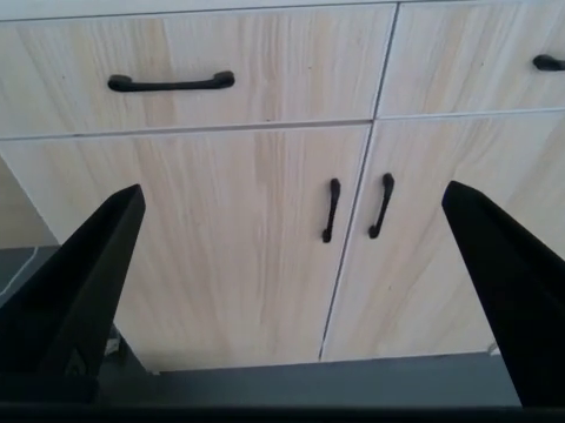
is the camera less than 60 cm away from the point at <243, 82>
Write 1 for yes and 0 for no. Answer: 1
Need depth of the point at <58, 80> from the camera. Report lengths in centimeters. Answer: 40.3 cm
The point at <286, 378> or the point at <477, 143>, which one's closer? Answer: the point at <477, 143>
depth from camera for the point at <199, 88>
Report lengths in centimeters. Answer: 41.9 cm
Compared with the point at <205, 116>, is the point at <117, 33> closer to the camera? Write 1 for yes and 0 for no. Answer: 1
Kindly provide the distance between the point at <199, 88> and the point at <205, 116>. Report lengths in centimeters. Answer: 4.9 cm
